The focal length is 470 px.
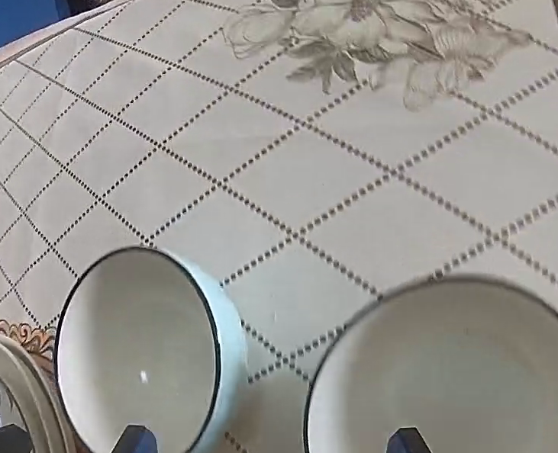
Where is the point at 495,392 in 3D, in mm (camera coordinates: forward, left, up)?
(189, -100, -72)

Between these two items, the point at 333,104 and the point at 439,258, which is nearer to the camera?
the point at 439,258

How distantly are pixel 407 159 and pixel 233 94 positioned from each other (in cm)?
12.2

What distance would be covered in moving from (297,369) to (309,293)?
0.130 ft

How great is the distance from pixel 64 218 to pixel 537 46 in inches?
13.56

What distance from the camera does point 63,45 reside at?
0.41 metres

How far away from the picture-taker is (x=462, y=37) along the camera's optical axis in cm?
23.9

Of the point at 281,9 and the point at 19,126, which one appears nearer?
the point at 281,9

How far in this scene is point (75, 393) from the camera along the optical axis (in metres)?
0.23

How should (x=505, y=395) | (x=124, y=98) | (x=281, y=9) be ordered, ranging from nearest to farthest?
(x=505, y=395) < (x=281, y=9) < (x=124, y=98)

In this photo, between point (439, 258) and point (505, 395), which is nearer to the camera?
point (505, 395)

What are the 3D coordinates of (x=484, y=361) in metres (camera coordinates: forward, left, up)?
(0.195, -0.095, -0.058)

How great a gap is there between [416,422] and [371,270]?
0.08 metres

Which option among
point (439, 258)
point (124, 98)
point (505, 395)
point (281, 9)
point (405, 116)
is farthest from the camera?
point (124, 98)

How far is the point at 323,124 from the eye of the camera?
0.26 m

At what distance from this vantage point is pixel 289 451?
224 millimetres

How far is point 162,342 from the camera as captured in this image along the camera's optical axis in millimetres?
250

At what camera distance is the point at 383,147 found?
244mm

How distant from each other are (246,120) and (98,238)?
134 millimetres

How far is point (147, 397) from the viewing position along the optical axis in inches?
9.66

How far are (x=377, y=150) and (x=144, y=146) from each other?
16.5 cm

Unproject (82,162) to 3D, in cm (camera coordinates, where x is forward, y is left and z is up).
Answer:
(35.0, 15.4, 5.6)

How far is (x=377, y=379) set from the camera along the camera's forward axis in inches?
8.42
